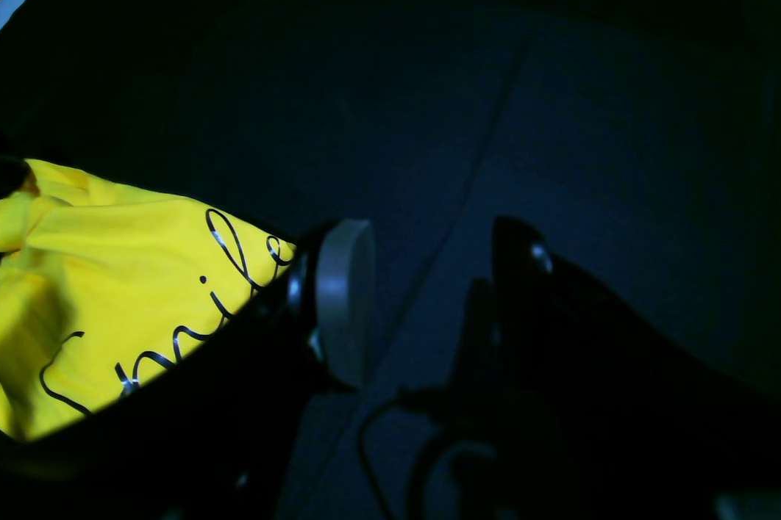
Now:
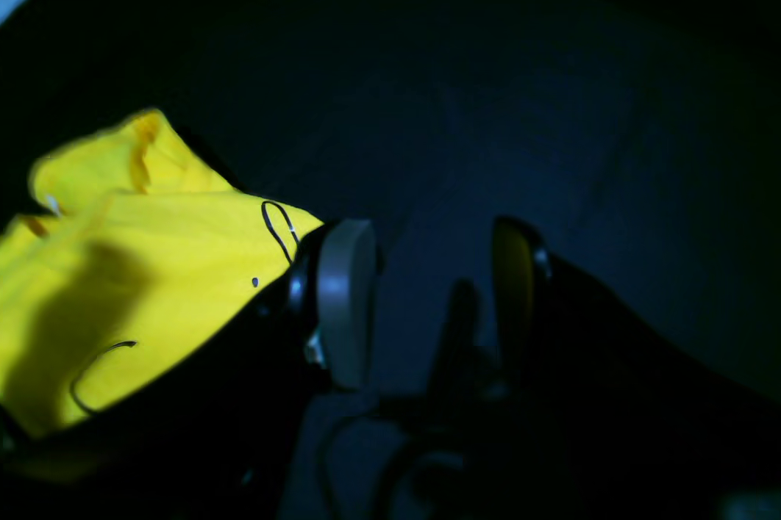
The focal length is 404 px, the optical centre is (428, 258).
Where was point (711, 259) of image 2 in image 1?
[587, 187]
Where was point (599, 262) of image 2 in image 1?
[493, 208]
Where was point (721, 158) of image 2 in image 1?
[584, 101]
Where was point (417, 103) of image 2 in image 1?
[316, 102]
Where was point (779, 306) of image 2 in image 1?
[648, 214]
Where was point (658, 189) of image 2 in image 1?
[535, 137]
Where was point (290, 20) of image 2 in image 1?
[190, 50]
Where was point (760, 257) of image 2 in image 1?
[627, 177]
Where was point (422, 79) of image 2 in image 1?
[318, 81]
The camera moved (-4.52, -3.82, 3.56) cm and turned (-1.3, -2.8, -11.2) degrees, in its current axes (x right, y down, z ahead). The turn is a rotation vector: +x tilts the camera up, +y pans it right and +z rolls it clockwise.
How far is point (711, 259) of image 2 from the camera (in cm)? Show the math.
In image 1: (587, 187)
Lens distortion: small
Corrected for the turn = (587, 187) rotated by (1.3, 2.8, 11.2) degrees = (623, 211)
Disparity in x = 623 − 711 = -88 px
Pixels from centre = 623 − 428 = 195 px
Depth = (focal length × move right − pixels from centre × move ahead) ÷ disparity = (404 × (-4.52) − 195 × 3.56) ÷ (-88) = (-1826.08 − 694.2) ÷ (-88) = -2520.28 ÷ (-88) = 28.6 cm
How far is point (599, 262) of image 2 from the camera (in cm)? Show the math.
In image 1: (493, 208)
Lens distortion: small
Corrected for the turn = (493, 208) rotated by (1.3, 2.8, 11.2) degrees = (523, 214)
Disparity in x = 523 − 599 = -76 px
Pixels from centre = 523 − 428 = 95 px
Depth = (focal length × move right − pixels from centre × move ahead) ÷ disparity = (404 × (-4.52) − 95 × 3.56) ÷ (-76) = (-1826.08 − 338.2) ÷ (-76) = -2164.28 ÷ (-76) = 28.5 cm
